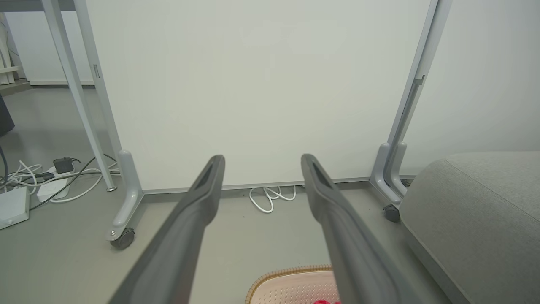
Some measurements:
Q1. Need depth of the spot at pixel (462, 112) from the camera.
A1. Around 797 millimetres

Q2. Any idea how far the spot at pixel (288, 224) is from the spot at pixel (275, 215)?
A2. Around 59 millimetres

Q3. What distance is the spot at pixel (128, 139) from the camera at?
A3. Around 649 millimetres

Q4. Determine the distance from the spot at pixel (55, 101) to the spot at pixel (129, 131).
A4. Around 1040 millimetres

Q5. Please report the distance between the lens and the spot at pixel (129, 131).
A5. Around 638 millimetres

